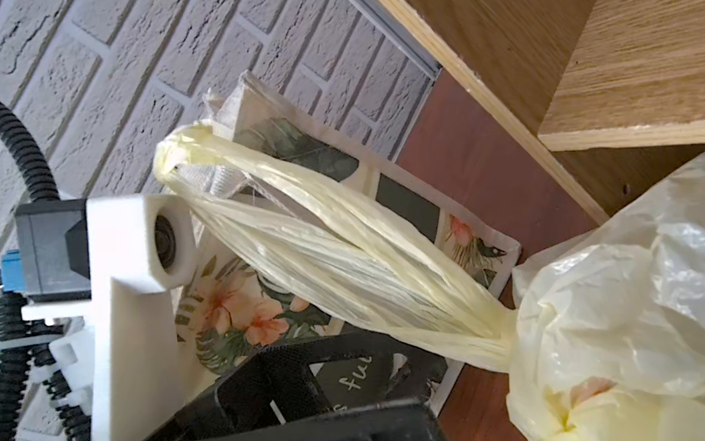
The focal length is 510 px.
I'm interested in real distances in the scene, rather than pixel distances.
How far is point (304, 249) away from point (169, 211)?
5.7 cm

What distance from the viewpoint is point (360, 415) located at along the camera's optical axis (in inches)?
5.05

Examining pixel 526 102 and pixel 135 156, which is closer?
pixel 526 102

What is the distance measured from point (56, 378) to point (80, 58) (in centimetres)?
51.6

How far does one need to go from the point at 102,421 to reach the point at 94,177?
524 mm

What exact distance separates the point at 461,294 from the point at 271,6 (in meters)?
0.620

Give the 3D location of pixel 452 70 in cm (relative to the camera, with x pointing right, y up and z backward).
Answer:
(4.0, 5.4, -20.3)

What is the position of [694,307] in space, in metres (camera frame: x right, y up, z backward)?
(0.091, -0.022, -0.125)

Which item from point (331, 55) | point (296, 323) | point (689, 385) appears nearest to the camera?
point (689, 385)

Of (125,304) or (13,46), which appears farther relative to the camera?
(13,46)

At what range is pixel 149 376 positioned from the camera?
0.592 ft

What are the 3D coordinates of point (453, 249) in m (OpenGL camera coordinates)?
(0.081, -0.023, -0.402)

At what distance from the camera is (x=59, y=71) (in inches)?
23.83

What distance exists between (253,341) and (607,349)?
0.236 meters

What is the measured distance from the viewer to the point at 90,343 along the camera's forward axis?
0.577 ft

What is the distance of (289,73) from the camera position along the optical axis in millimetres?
716

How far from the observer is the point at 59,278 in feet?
0.568

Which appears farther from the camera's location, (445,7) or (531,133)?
(531,133)

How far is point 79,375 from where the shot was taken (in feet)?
0.579

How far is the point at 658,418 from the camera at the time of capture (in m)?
0.116

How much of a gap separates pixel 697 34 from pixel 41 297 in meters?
0.235

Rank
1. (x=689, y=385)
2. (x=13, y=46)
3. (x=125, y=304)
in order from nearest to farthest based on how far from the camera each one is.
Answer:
(x=689, y=385) < (x=125, y=304) < (x=13, y=46)

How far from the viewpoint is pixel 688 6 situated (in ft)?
0.598
